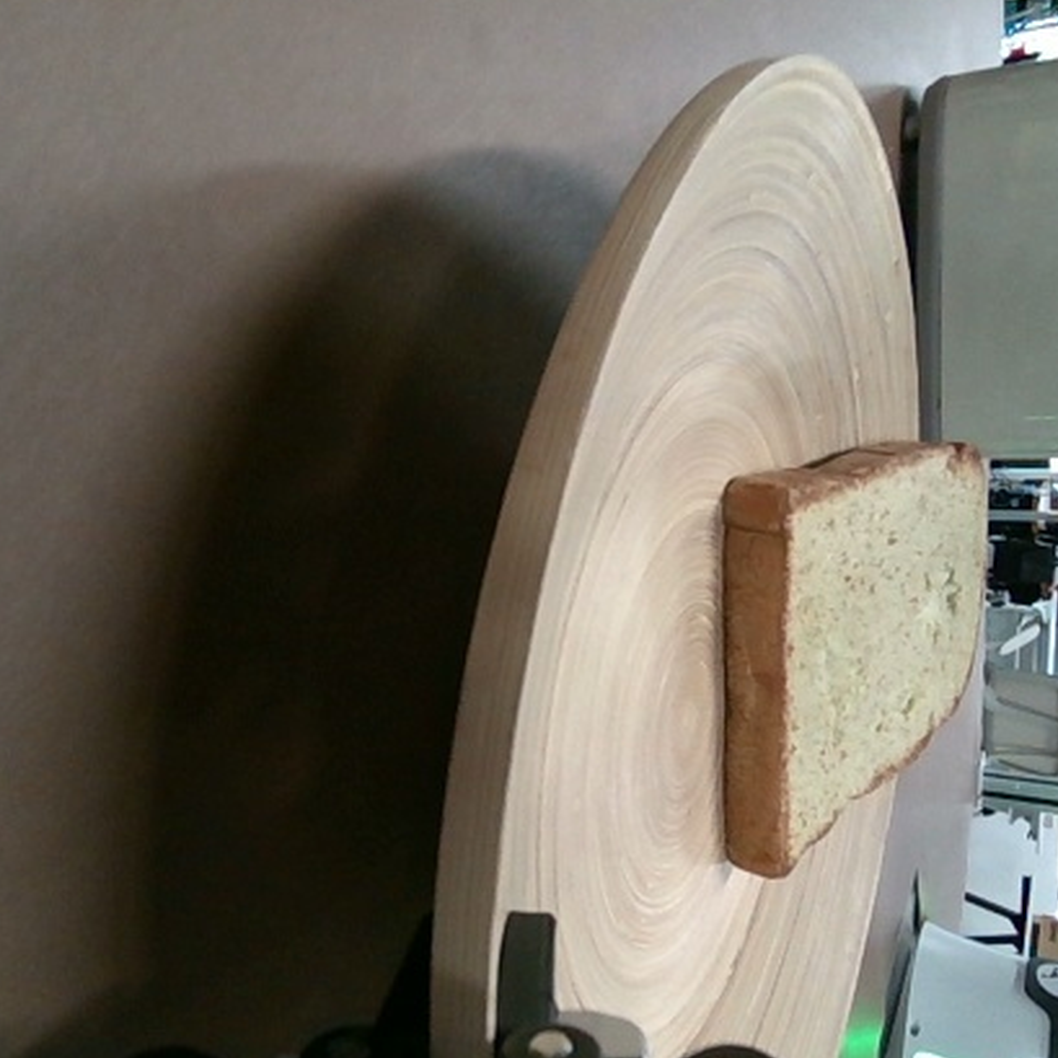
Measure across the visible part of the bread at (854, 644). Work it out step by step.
Real size ≈ 10.6 cm
Endpoints: (854, 448), (854, 798)
Size in pixels = 798 - 448 = 350 px
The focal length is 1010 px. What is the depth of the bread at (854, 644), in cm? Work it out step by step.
Distance = focal length × real size / size in pixels = 1010 × 10.6 / 350 = 30.6 cm
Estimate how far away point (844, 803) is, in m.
0.304
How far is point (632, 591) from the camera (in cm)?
22.5
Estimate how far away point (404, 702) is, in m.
0.196
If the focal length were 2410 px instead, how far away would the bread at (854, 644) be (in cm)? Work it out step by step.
Distance = focal length × real size / size in pixels = 2410 × 10.6 / 350 = 73.0 cm
